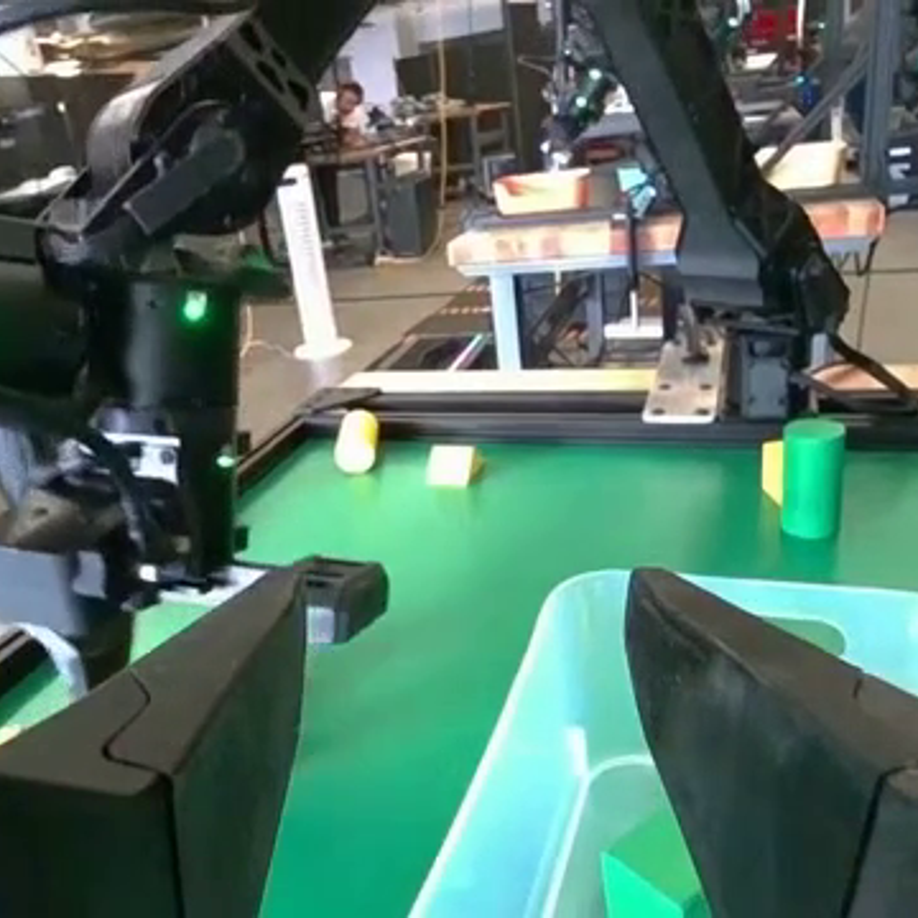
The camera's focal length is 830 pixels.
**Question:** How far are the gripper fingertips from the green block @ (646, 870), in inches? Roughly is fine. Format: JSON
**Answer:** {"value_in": 7}

